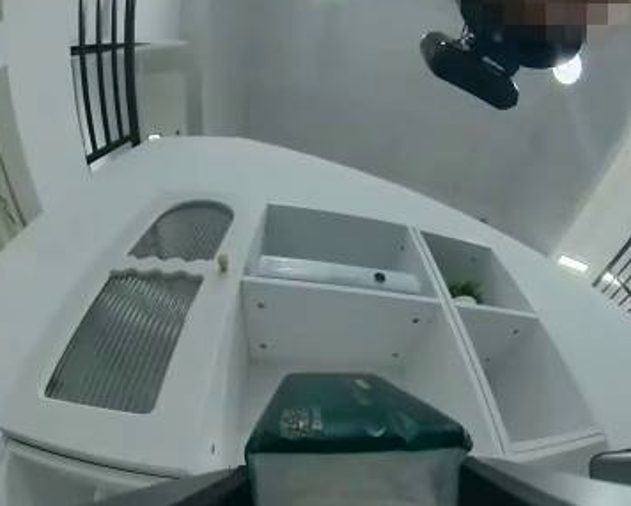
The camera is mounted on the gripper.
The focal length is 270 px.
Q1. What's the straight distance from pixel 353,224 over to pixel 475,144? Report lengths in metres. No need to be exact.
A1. 3.9 m.

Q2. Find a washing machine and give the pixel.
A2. No washing machine in view.

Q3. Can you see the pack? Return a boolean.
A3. True

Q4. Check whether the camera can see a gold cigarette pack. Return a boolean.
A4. False

